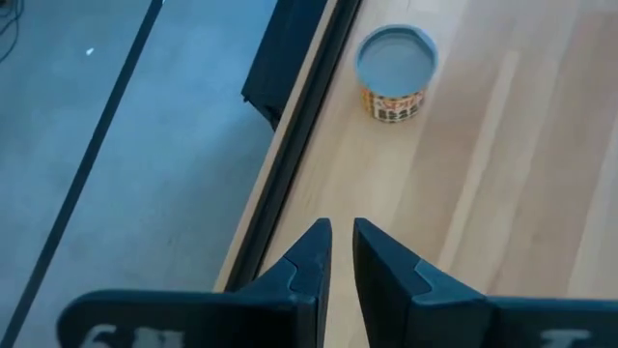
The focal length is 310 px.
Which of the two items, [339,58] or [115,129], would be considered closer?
[339,58]

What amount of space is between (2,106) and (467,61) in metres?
2.174

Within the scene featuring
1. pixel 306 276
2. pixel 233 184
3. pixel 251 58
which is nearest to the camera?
pixel 306 276

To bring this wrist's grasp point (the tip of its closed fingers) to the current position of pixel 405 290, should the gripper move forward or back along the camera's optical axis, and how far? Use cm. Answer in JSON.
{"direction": "back", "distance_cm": 5.0}

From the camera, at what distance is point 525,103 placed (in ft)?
0.907

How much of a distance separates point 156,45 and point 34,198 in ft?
2.958

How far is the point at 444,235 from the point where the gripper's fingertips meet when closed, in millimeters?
195

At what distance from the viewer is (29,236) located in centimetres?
138.4

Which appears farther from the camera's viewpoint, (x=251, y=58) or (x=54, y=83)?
(x=54, y=83)

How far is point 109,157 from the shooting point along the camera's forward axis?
4.508 ft

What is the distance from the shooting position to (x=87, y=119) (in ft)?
4.748

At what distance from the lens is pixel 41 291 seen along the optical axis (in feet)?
4.301

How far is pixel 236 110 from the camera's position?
4.194ft

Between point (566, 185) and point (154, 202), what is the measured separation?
1.334m

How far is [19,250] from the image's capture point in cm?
137.8

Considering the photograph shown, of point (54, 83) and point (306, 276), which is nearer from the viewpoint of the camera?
point (306, 276)

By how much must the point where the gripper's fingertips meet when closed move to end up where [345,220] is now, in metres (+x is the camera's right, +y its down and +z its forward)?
(0.021, 0.022, 0.183)

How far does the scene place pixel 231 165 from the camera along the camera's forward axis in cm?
123.0

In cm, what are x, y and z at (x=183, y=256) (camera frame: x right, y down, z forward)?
(-49.2, 30.5, 119.4)

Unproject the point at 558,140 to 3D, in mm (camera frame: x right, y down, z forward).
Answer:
(211, -31, 265)

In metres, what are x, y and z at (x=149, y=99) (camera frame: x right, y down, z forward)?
(-0.731, -0.350, 1.392)

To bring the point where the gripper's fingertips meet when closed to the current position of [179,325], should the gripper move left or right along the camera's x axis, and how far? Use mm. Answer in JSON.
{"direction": "left", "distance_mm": 26}

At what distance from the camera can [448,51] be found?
302 millimetres

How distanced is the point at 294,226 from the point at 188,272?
3.395ft

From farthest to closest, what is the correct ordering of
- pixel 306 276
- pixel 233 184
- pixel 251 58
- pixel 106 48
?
1. pixel 106 48
2. pixel 251 58
3. pixel 233 184
4. pixel 306 276

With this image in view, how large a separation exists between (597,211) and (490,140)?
97 millimetres

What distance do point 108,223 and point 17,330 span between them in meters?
0.580
